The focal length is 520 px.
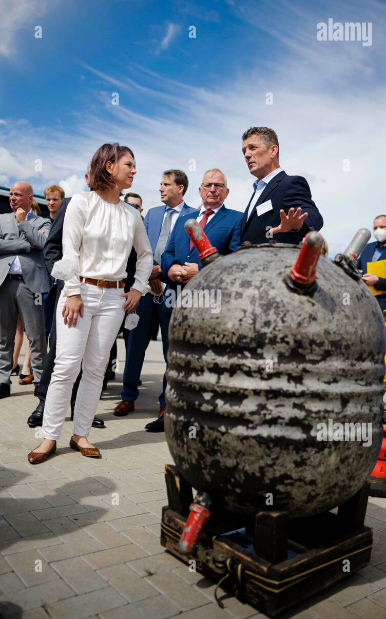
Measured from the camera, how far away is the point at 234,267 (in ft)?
7.69

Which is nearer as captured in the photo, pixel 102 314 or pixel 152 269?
pixel 102 314

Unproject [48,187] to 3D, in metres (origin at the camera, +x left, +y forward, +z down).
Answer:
(1.99, 7.16, -1.67)

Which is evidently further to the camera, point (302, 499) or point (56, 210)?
point (56, 210)

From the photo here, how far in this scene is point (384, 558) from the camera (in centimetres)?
279

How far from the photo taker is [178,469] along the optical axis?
2519mm

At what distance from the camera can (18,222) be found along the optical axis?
6116 millimetres

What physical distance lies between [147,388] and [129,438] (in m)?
2.89

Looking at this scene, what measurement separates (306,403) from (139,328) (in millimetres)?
4038

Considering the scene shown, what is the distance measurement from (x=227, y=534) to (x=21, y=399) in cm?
412

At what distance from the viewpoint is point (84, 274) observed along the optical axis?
3972 mm

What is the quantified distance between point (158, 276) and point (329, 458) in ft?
11.8

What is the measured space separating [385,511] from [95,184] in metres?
3.16

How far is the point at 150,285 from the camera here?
5705 millimetres

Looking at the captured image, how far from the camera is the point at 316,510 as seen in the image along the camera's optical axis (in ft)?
7.53

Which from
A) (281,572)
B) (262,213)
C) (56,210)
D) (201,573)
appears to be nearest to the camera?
(281,572)

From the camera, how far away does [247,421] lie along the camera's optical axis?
2.12 metres

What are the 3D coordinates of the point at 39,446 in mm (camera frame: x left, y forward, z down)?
(1216, 4067, 1081)

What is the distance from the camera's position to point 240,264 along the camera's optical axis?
2.35 m

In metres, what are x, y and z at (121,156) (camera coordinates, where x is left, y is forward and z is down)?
(0.55, 4.03, -1.18)

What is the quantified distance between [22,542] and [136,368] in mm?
3278

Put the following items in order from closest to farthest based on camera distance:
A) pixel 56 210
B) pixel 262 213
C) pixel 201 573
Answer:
pixel 201 573
pixel 262 213
pixel 56 210
